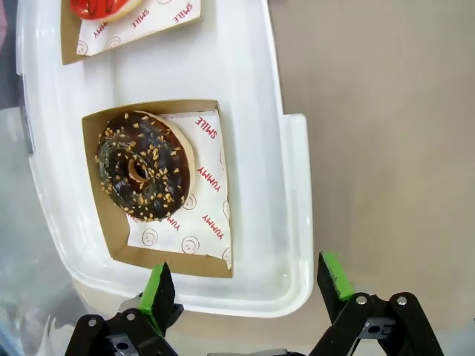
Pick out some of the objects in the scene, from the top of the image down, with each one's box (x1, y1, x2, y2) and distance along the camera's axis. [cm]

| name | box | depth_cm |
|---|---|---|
| white plastic tray | [18, 0, 313, 317] | 19.1 |
| white printed paper | [76, 0, 200, 56] | 19.2 |
| brown cardboard tray | [82, 99, 232, 277] | 24.6 |
| chocolate donut | [96, 111, 195, 221] | 19.2 |
| white printed paper | [128, 111, 232, 268] | 23.8 |

